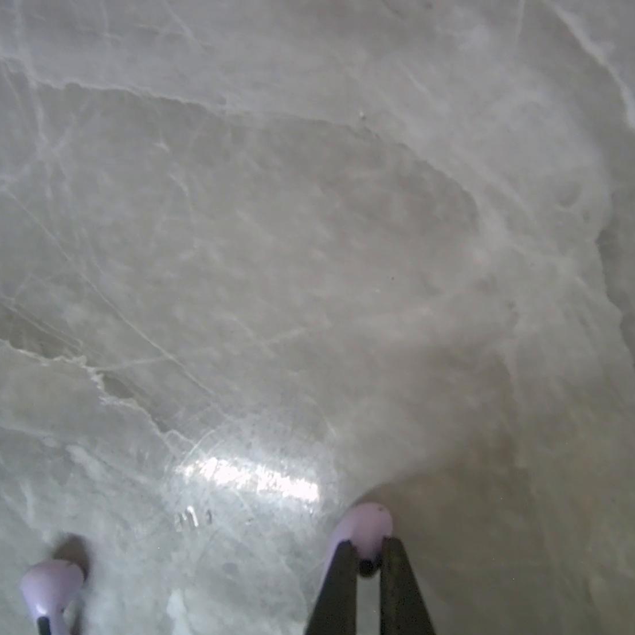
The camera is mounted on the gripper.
Laterally, the earbud near column 51, row 583 lies away from the gripper tips by 9.2 centimeters left.
Looking down the gripper's axis, the fingertips are behind the earbud near column 51, row 583 by 0.9 centimeters.
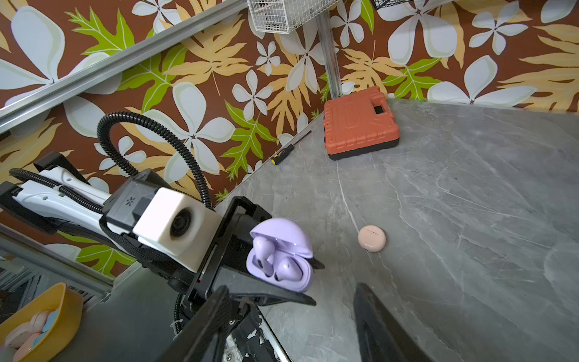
Looking down the gripper's axis, the fingertips are behind the lavender earbud near column 288, row 272 by 3.0 centimeters.
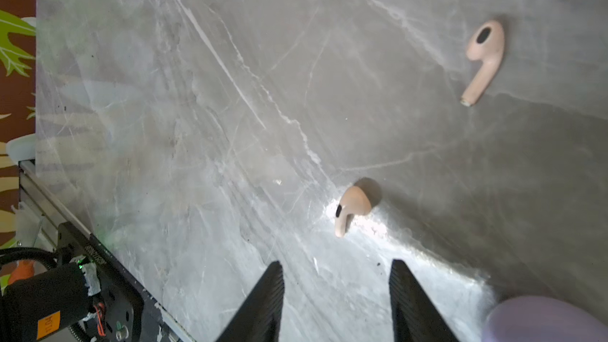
Looking down the gripper's axis, the fingertips are behind the earbud near column 486, row 45 by 4.0 centimeters.
